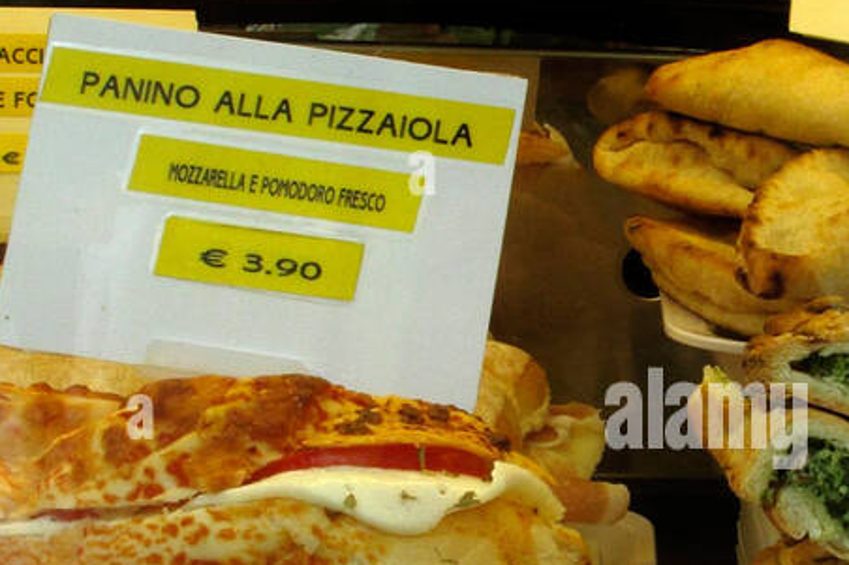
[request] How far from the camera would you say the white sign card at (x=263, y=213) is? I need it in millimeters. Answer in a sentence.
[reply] Relative to the camera, the white sign card at (x=263, y=213) sits at a depth of 487mm.
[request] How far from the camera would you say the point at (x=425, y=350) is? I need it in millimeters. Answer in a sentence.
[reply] Relative to the camera, the point at (x=425, y=350) sits at a depth of 498mm.
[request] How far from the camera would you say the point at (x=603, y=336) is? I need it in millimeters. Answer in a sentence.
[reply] Relative to the camera, the point at (x=603, y=336) sits at a depth of 662mm.
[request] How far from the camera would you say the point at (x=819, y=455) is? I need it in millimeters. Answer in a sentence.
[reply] Relative to the camera, the point at (x=819, y=455) sits at a depth of 461mm.
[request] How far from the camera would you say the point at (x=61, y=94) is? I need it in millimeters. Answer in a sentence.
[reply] Relative to the camera, the point at (x=61, y=94) sits at a depth of 490mm.
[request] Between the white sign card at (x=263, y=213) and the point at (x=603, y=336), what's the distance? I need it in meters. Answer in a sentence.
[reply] The distance separating the white sign card at (x=263, y=213) and the point at (x=603, y=336) is roughly 0.188m.
